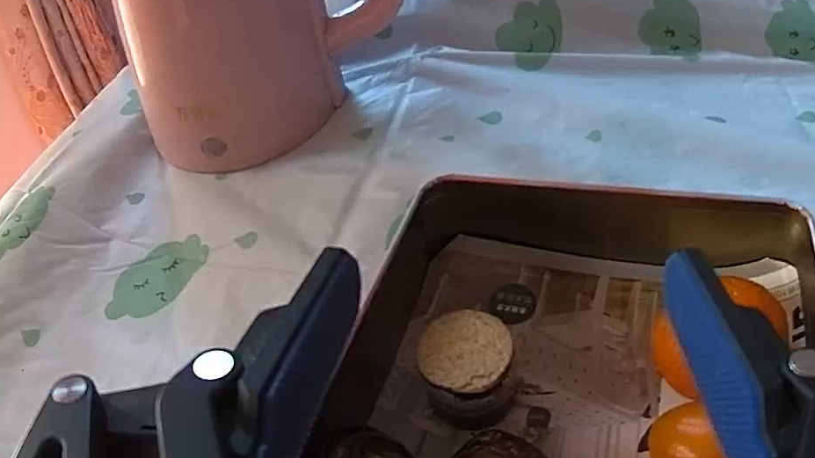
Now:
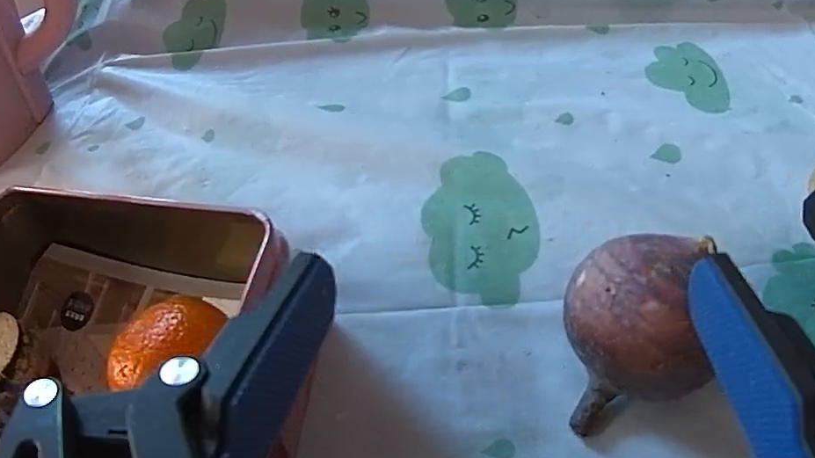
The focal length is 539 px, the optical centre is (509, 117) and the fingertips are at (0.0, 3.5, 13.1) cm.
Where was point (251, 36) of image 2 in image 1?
[594, 45]
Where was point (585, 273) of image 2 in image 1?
out of view
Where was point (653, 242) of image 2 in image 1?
out of view
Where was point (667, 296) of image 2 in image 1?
out of view
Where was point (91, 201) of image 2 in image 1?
[584, 192]
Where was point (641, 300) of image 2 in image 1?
out of view
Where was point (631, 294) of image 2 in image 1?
out of view
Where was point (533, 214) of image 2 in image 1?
out of view
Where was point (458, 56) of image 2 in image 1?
[791, 84]
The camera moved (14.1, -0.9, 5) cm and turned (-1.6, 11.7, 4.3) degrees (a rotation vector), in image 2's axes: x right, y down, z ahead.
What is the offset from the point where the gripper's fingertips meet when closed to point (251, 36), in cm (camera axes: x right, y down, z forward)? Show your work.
In image 1: (594, 45)
Lens distortion: too large to triangulate
Depth ~ 31.0 cm
Right of the camera ~ -16.3 cm
Down from the camera ~ -5.2 cm
Offset = (right, down, depth) - fingertips = (-16.3, -5.2, 31.0) - (0.0, 3.5, 13.1) = (-16.3, -8.7, 17.9) cm
Between the fingers? no
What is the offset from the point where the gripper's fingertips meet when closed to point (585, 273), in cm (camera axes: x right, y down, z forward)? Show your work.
In image 1: out of view, so can't triangulate
Depth ~ 13.9 cm
Right of the camera ~ 2.0 cm
Down from the camera ~ 4.2 cm
Offset = (right, down, depth) - fingertips = (2.0, 4.2, 13.9) - (0.0, 3.5, 13.1) = (2.0, 0.7, 0.8) cm
Between the fingers? maybe
